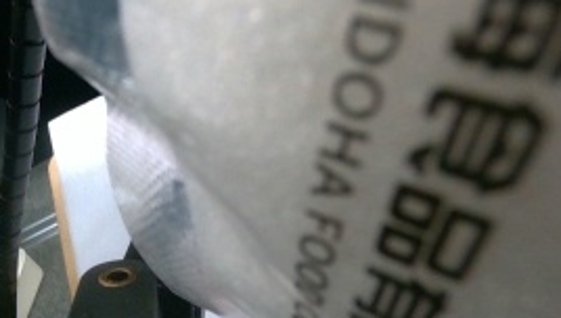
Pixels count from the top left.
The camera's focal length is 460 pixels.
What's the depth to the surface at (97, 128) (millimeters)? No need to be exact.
337 millimeters
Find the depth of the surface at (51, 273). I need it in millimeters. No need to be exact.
1125 millimeters
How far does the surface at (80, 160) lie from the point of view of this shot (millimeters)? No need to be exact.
317 millimeters
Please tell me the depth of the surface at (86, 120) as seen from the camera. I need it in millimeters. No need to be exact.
345 millimeters
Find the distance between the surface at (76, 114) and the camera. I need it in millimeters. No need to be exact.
353 millimeters
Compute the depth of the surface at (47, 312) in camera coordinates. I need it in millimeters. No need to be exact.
1056 millimeters
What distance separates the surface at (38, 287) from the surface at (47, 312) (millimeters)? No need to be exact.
84 millimeters
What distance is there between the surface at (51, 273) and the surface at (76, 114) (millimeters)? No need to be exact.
949 millimeters
